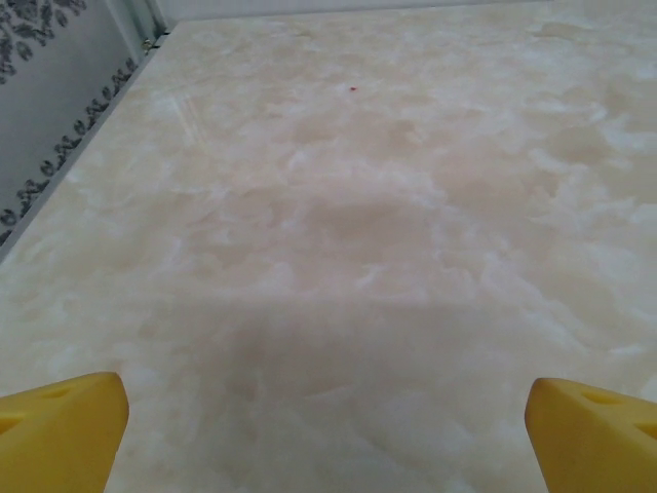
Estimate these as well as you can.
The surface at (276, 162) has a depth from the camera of 0.27 metres.
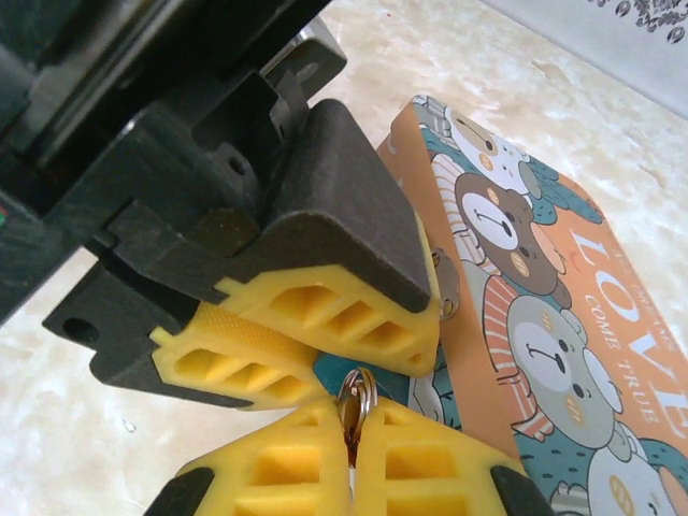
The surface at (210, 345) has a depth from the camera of 0.08 metres.
